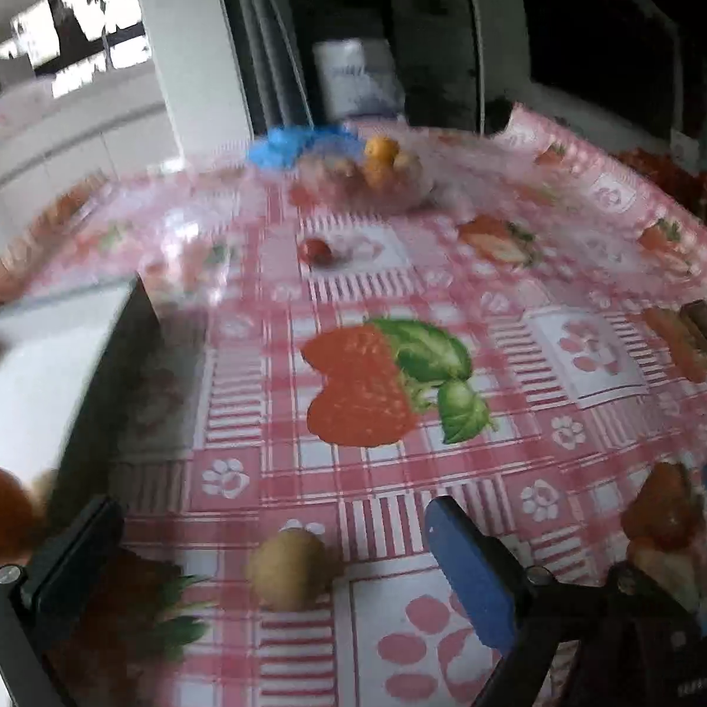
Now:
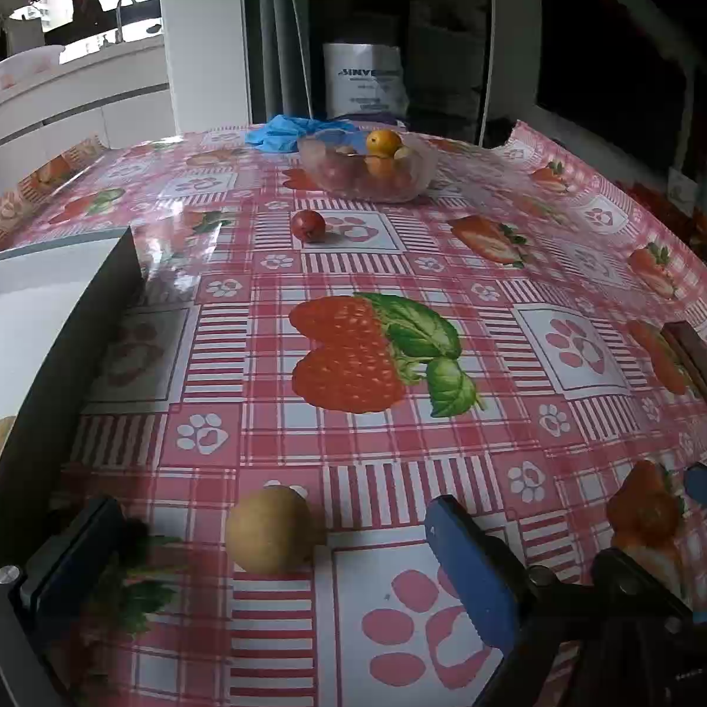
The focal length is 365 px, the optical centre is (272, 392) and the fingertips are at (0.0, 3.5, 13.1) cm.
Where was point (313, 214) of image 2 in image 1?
[317, 240]
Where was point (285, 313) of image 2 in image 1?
[297, 348]
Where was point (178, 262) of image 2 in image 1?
[191, 300]
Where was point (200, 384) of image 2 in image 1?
[220, 429]
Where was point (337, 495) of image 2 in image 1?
[353, 529]
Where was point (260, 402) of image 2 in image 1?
[278, 443]
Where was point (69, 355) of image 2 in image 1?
[94, 406]
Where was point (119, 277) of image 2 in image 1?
[135, 322]
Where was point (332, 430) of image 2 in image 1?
[346, 466]
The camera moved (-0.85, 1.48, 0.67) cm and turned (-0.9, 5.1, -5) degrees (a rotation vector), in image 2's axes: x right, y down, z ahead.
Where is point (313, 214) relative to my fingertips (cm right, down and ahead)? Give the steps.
In image 1: (317, 240)
Lens distortion: too large to triangulate
Depth ≈ 21.5 cm
Right of the camera ≈ 2.7 cm
Down from the camera ≈ -11.5 cm
From the fingertips = (right, down, depth) − fingertips = (2.7, -11.5, 21.5) − (0.0, 3.5, 13.1) = (2.7, -15.0, 8.4) cm
Is that point where the fingertips would close? no
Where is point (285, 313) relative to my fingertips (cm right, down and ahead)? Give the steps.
In image 1: (297, 348)
Lens distortion: small
Corrected for the turn = (297, 348) rotated by (0.9, -5.1, 5) degrees = (269, 343)
Parallax in y = 343 − 313 = 30 px
Pixels from centre = 343 − 392 = -49 px
Depth = (focal length × move down − pixels from centre × move ahead) ÷ parallax = (365 × 1.48 − (-49) × 0.67) ÷ 30 = (540.2 − (-32.83)) ÷ 30 = 573.03 ÷ 30 = 19.1 cm
Right of the camera = (x − centre x) × depth ÷ focal length = (285 − 272) × 19.1 ÷ 365 = 0.7 cm
Down from the camera = (y − centre y) × depth ÷ focal length = (313 − 392) × 19.1 ÷ 365 = -4.1 cm
From the fingertips = (right, down, depth) − fingertips = (0.7, -4.1, 19.1) − (0.0, 3.5, 13.1) = (0.7, -7.6, 6.0) cm
Is that point where the fingertips would close? no
